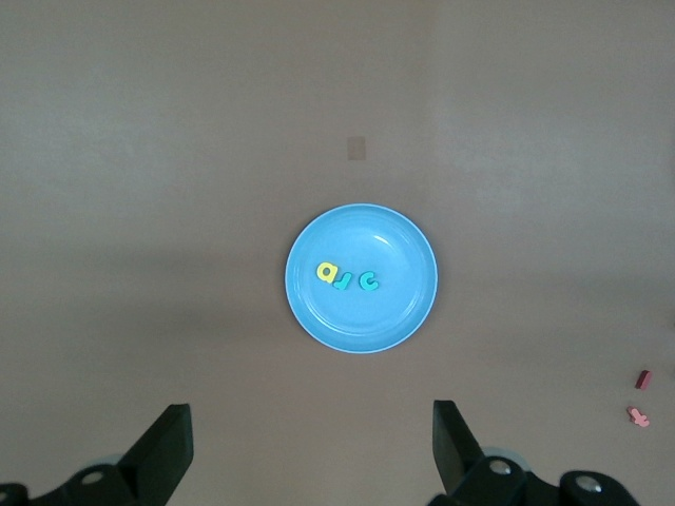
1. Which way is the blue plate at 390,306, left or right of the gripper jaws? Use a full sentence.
To reach the blue plate at 390,306, the hand has to go right.
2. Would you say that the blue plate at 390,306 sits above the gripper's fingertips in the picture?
Yes.
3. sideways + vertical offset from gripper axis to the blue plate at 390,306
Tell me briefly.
Shift 3.0 inches to the right and 1.5 inches down.
